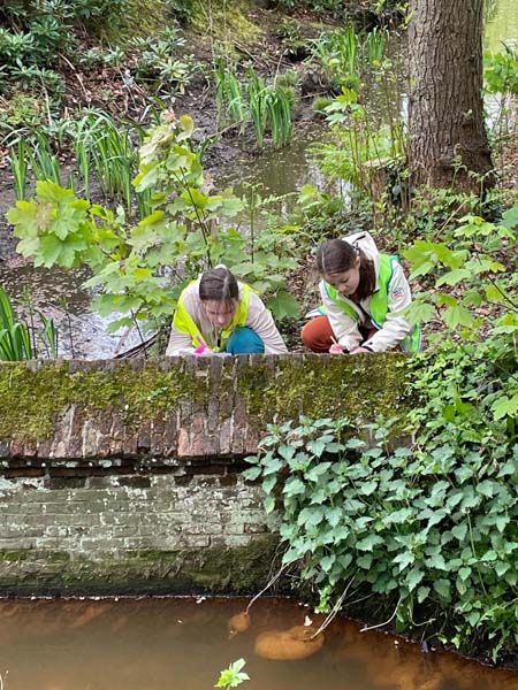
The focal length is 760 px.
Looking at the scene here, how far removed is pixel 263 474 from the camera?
9.50 ft

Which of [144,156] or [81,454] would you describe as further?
[144,156]

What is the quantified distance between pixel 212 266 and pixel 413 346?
1151mm

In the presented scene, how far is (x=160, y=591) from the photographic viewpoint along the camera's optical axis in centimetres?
317

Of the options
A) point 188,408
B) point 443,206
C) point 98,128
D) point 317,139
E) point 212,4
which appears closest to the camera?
point 188,408

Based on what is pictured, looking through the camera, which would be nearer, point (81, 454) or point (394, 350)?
point (81, 454)

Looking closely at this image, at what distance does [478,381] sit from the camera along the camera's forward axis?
283 cm

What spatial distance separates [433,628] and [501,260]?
2.33 metres

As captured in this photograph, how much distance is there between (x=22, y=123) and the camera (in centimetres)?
772

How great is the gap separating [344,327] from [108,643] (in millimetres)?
1735

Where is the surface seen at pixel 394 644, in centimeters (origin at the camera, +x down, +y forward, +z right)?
(113, 285, 51)

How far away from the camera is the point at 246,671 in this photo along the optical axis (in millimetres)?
2836

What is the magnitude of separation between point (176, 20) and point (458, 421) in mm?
10068

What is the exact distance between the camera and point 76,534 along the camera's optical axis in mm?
3102

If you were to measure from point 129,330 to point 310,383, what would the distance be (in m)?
2.04

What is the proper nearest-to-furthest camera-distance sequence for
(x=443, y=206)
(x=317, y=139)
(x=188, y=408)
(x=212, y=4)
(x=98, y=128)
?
(x=188, y=408), (x=443, y=206), (x=98, y=128), (x=317, y=139), (x=212, y=4)

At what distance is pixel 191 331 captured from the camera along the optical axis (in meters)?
3.56

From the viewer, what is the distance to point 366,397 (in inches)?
116

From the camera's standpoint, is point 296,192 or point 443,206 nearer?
point 443,206

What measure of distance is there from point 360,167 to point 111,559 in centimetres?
325

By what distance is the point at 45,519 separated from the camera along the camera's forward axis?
10.1ft

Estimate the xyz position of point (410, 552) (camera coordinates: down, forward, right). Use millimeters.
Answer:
(718, 2625, 523)

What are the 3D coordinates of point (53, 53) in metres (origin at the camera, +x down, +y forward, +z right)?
(-3.41, 8.88, -2.40)
